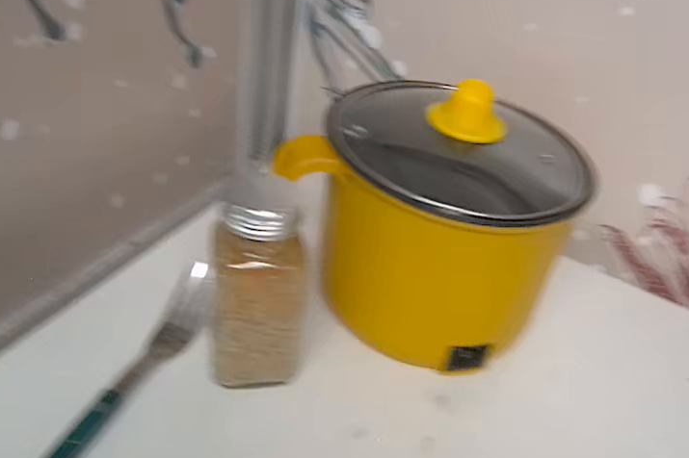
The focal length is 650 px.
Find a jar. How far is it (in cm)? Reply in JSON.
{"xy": [259, 294], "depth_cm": 34.6}
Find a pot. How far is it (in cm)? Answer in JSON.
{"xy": [436, 244], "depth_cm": 36.3}
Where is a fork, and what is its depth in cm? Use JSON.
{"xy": [106, 403], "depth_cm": 35.8}
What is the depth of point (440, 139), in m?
0.391
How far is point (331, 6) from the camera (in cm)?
59.0
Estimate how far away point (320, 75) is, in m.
0.624
